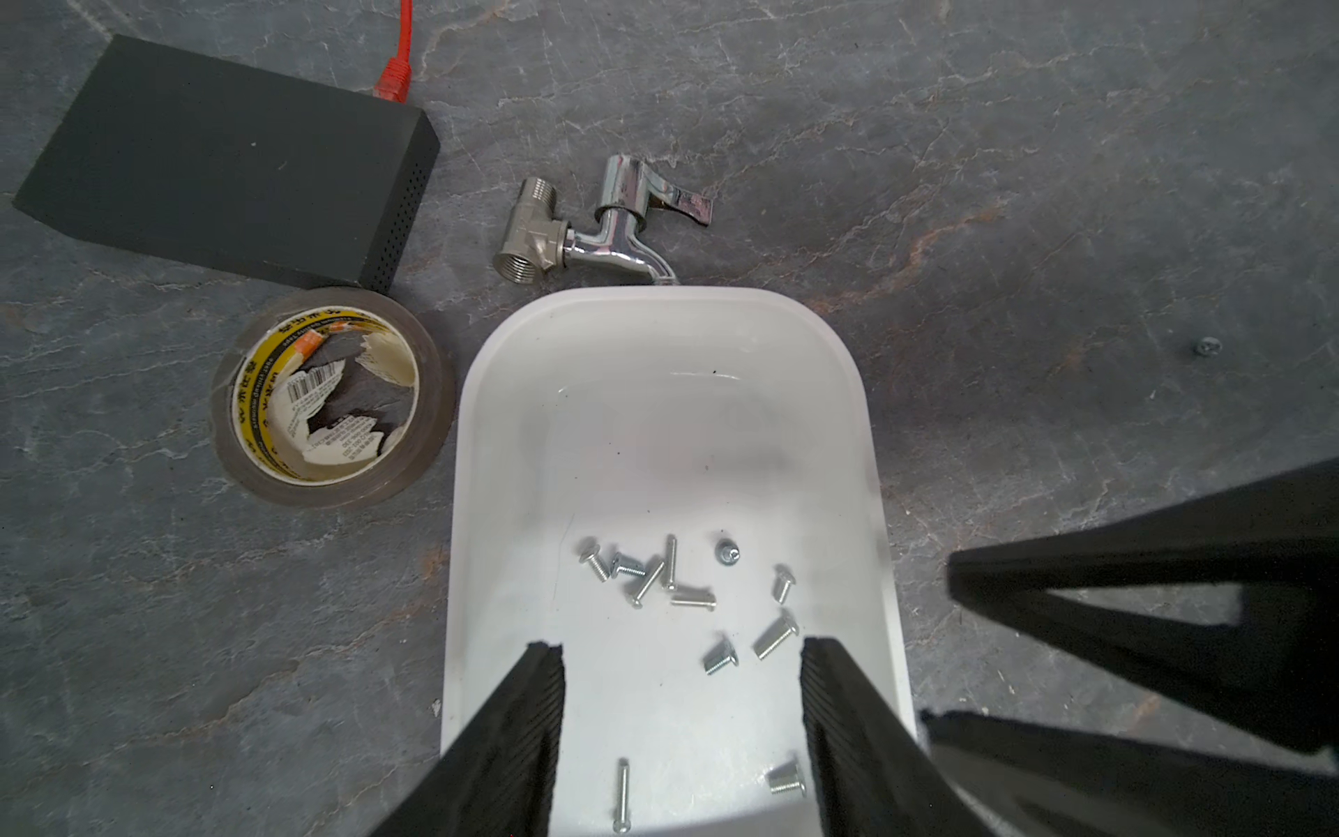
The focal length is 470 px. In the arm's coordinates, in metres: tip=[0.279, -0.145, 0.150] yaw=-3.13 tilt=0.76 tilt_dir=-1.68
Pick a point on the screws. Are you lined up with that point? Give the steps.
Screws: pixel (671, 580)
Where the gripper would land if lowered straight down: (643, 601)
Offset right in the image ≈ 0.013 m
Offset up in the image ≈ 0.009 m
Image right, in the arm's axes = (cos(yaw), sin(yaw)) = (cos(-3.13), sin(-3.13)) = (-1.000, -0.012)
Image up, in the arm's axes = (-sin(yaw), cos(yaw)) = (0.012, -1.000)
Move = offset right · image right + offset up · image up = 0.013 · (-1.000, -0.012) + 0.009 · (0.012, -1.000) = (-0.013, -0.009) m
Goal = tip + move = (0.279, -0.145) + (-0.013, -0.009) = (0.266, -0.154) m
Length of the move = √((-0.013)² + (-0.009)²) = 0.016 m
Lined up (within 0.02 m)? 0.016 < 0.02, so yes
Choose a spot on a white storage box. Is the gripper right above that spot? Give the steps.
White storage box: pixel (653, 434)
Where the gripper would land if lowered straight down: (643, 601)
Offset right in the image ≈ 0.004 m
Offset up in the image ≈ 0.077 m
Image right, in the arm's axes = (cos(yaw), sin(yaw)) = (cos(-3.13), sin(-3.13)) = (-1.000, -0.012)
Image up, in the arm's axes = (-sin(yaw), cos(yaw)) = (0.012, -1.000)
Move = offset right · image right + offset up · image up = 0.004 · (-1.000, -0.012) + 0.077 · (0.012, -1.000) = (-0.003, -0.077) m
Goal = tip + move = (0.279, -0.145) + (-0.003, -0.077) = (0.276, -0.222) m
Length of the move = √((-0.003)² + (-0.077)²) = 0.077 m
Lined up (within 0.02 m)? 0.077 ≥ 0.02, so no
